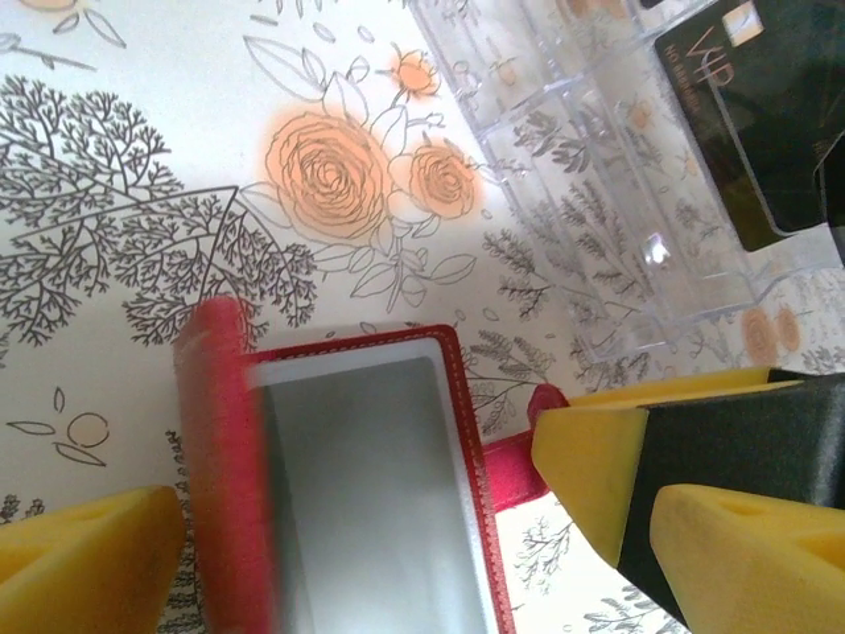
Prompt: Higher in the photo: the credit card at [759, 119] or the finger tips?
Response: The credit card at [759, 119].

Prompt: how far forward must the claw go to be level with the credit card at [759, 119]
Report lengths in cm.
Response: 12.0 cm.

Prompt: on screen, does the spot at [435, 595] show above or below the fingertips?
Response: Below.

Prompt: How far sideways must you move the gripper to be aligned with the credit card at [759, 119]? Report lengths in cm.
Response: 11.3 cm to the right.

